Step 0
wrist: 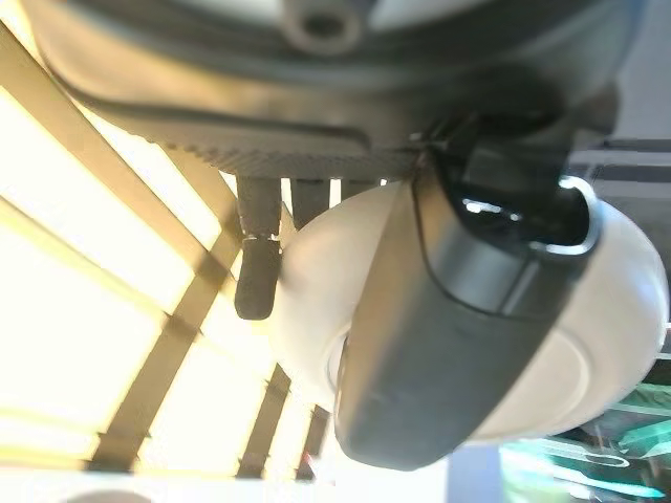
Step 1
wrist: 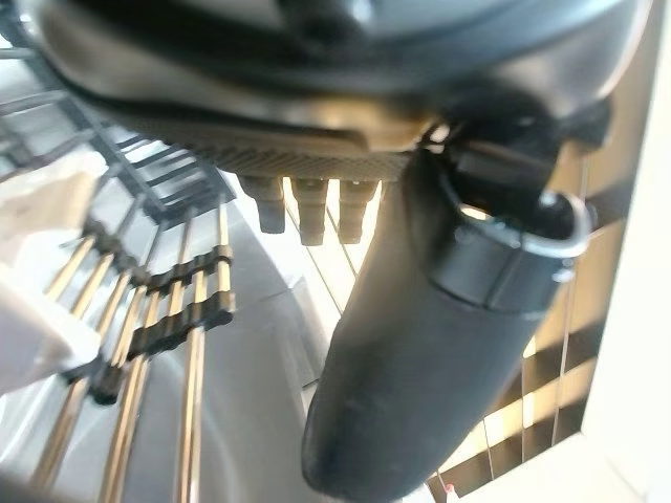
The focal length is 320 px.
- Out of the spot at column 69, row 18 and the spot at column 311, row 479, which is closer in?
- the spot at column 69, row 18
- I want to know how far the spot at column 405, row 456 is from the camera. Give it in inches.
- about 3.1 inches
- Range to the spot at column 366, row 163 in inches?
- about 2.5 inches
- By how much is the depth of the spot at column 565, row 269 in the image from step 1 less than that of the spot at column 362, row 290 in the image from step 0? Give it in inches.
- 1.4 inches
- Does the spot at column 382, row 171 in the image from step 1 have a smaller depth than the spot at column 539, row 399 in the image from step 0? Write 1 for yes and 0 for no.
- 1
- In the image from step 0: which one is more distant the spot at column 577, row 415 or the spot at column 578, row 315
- the spot at column 577, row 415
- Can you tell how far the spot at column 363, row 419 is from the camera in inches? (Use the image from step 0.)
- about 3.3 inches
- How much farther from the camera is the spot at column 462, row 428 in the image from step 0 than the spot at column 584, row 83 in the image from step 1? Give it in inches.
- 1.2 inches
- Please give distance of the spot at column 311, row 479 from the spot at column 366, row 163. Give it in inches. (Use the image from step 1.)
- about 3.6 inches
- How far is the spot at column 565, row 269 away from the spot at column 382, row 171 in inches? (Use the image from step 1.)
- about 1.5 inches
